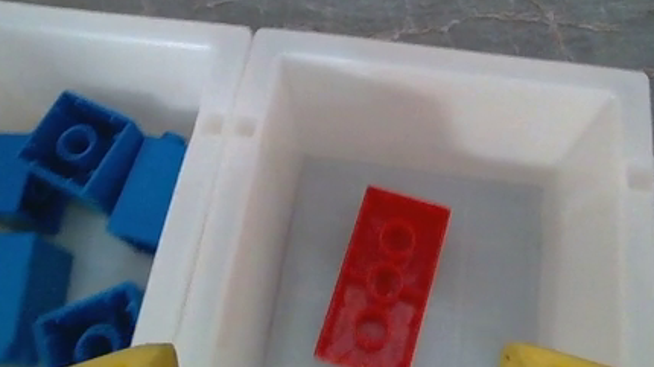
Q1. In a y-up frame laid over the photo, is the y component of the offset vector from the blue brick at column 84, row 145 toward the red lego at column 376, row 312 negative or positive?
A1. negative

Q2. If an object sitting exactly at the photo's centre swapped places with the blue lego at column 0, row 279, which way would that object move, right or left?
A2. left

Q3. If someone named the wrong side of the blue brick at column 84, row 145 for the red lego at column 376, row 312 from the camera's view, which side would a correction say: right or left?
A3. right

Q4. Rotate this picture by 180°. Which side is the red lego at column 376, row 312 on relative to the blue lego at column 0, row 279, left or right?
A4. left

